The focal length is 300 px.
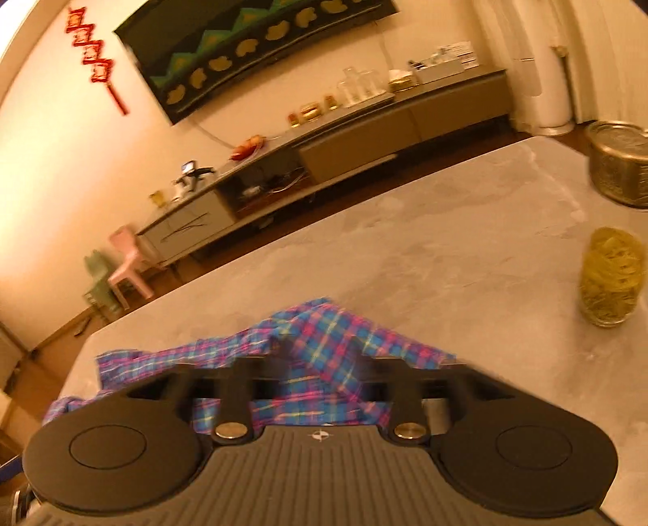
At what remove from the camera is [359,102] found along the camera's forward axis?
138.0cm

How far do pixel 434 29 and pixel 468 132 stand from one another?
686 mm

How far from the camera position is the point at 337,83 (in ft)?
4.85

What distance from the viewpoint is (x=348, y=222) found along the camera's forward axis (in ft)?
1.55

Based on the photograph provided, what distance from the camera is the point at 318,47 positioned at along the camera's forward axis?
1340 mm

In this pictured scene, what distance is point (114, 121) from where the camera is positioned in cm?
146.8

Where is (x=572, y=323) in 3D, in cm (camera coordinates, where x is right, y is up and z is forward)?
(20.8, -4.2, 18.9)

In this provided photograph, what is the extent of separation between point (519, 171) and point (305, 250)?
0.36 metres

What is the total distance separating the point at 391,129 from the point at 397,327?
4.210ft

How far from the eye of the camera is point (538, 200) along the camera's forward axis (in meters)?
0.31

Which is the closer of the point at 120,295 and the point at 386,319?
the point at 386,319

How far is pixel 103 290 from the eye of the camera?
203.5cm

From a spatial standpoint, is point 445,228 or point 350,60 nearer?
point 445,228

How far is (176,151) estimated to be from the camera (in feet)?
5.43

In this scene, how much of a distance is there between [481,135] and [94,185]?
2.67 metres

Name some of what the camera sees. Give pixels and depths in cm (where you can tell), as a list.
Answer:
- metal tin (620, 166)
- low cabinet (324, 150): 136.3 cm
- dark panel (251, 45): 121.7 cm
- glass jar (612, 277)
- shirt (324, 336)
- table (446, 251): 32.7 cm

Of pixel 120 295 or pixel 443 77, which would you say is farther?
pixel 120 295

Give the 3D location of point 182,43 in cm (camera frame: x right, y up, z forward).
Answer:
(-77.8, 125.4, 114.5)
